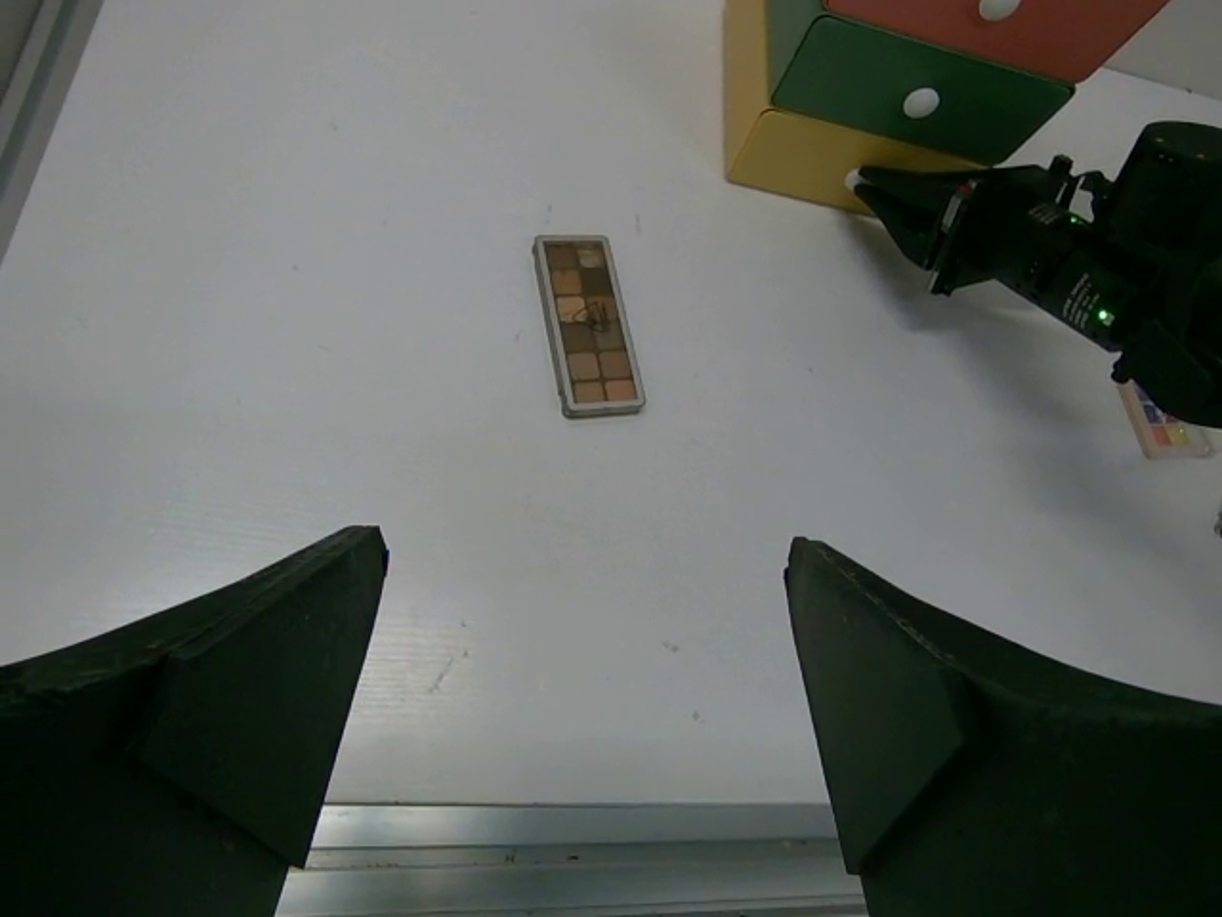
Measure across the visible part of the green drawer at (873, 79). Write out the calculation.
Actual span ≈ 19.1 cm
Edges: (769, 44), (1034, 133)
Apparent span = √((1034 − 769)² + (133 − 44)²) = 280 px
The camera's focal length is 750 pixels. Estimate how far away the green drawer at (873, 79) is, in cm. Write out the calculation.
Depth = focal length × actual span / apparent span = 750 × 19.1 / 280 = 51.2 cm
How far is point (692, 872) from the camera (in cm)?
39.7
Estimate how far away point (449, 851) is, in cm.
36.9
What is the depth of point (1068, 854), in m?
0.061
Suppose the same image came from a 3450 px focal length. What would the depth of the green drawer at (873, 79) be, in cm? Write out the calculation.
Depth = focal length × actual span / apparent span = 3450 × 19.1 / 280 = 235.3 cm
